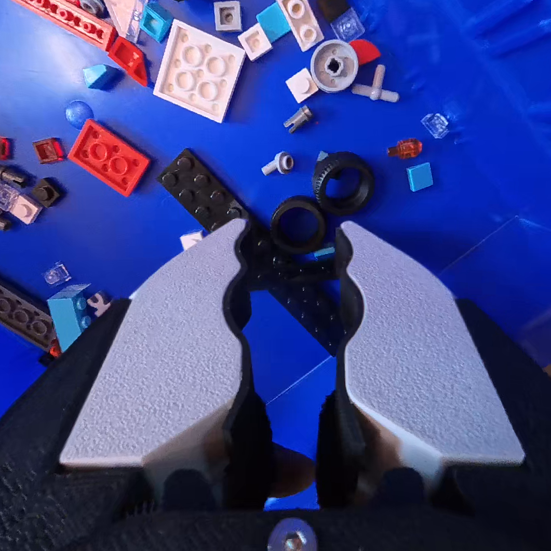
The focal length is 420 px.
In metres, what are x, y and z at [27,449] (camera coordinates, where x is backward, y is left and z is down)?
(-0.067, 0.038, 0.026)

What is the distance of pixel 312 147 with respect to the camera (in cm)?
14.2

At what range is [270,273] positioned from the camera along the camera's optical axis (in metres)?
0.156

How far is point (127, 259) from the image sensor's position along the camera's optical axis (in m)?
0.166

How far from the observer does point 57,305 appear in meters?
0.166

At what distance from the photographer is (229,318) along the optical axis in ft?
0.293

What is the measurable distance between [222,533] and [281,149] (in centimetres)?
11.9

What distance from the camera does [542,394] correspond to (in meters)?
0.071

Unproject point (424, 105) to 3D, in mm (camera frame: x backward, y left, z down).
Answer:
(-133, -49, -57)

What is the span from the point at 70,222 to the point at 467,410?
0.150 m

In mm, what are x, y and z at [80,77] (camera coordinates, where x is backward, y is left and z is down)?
(-142, 66, -68)

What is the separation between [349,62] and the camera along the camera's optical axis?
0.125 m

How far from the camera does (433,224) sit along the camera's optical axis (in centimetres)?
14.7

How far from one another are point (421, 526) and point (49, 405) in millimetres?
61

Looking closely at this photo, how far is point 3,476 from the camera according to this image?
64 millimetres
